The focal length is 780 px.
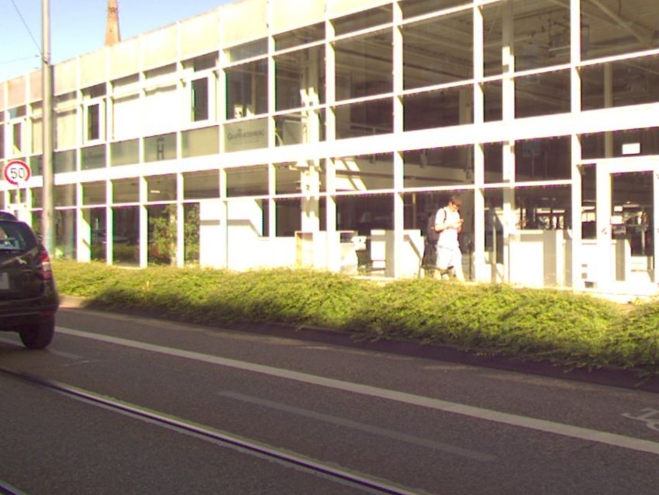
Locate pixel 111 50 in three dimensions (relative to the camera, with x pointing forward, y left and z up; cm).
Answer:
(2584, 688, 613)

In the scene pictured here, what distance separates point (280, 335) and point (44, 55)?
69.9 feet

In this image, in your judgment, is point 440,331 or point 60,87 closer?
point 440,331

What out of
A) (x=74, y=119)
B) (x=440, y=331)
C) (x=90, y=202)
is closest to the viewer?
(x=440, y=331)

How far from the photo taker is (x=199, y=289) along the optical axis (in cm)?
1325

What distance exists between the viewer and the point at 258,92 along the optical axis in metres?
26.9

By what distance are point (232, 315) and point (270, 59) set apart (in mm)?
9252

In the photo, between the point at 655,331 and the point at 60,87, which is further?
the point at 60,87

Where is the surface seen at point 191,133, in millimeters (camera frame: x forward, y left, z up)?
(22229, 3754, 3079)

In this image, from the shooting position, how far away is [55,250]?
28.9 ft

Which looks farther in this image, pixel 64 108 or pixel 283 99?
pixel 64 108

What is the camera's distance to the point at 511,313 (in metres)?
8.52

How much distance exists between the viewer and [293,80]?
2265 cm

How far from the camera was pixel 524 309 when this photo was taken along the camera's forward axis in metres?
8.42

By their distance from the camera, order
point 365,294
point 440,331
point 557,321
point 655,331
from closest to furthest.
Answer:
1. point 655,331
2. point 557,321
3. point 440,331
4. point 365,294

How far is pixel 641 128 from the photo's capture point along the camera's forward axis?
1199 cm

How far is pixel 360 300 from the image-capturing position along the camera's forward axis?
10787 mm

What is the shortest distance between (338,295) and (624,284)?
4961mm

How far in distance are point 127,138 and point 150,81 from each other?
210 centimetres

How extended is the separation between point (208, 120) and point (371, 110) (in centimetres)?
749

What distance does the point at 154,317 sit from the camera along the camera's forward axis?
13.6 meters

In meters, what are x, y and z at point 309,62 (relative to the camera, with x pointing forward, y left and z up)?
(20.04, 0.48, 4.59)

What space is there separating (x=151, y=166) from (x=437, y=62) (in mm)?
9073
